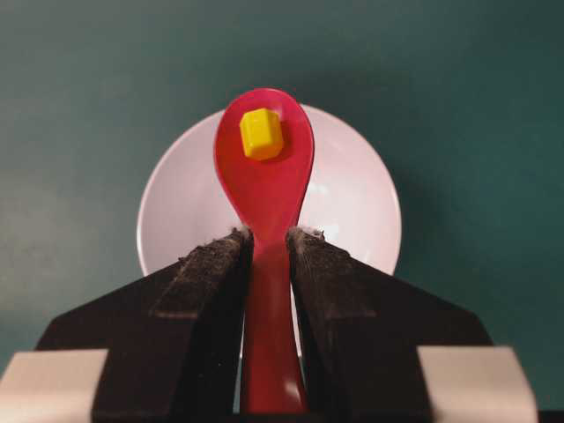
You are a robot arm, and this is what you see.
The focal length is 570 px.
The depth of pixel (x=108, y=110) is 0.438 metres.
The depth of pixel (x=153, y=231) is 0.340 metres.
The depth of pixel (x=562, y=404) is 0.356 metres.
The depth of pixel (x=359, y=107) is 0.421 metres.
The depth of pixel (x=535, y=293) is 0.376 metres.
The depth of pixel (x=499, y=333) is 0.372 metres.
